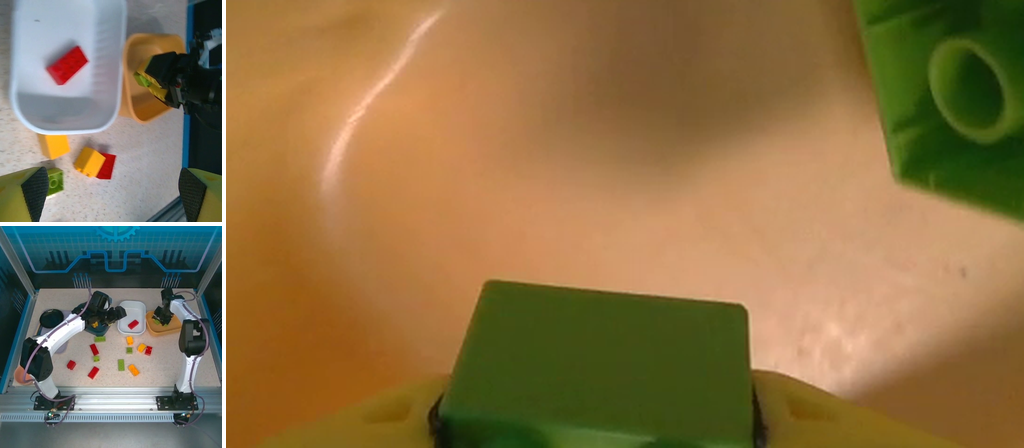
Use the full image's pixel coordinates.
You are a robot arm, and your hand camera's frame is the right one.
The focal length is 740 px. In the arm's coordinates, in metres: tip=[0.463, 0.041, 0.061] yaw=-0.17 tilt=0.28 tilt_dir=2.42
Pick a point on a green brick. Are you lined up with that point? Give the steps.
Green brick: pixel (596, 409)
Spot straight below the gripper: (600, 416)
Gap right in the picture ≈ 0.004 m
Gap up in the picture ≈ 0.014 m
Picture right, in the arm's axes = (cos(yaw), sin(yaw)) = (cos(-0.17), sin(-0.17)) = (0.986, -0.169)
Picture up, in the arm's axes = (-sin(yaw), cos(yaw)) = (0.169, 0.986)
Move = gap right · picture right + gap up · picture up = 0.004 · (0.986, -0.169) + 0.014 · (0.169, 0.986) = (0.006, 0.013) m
Target = tip + move = (0.463, 0.041) + (0.006, 0.013) = (0.469, 0.054) m
Length of the move = √(0.006² + 0.013²) = 0.014 m
Lined up (within 0.02 m)? 0.014 < 0.02, so yes
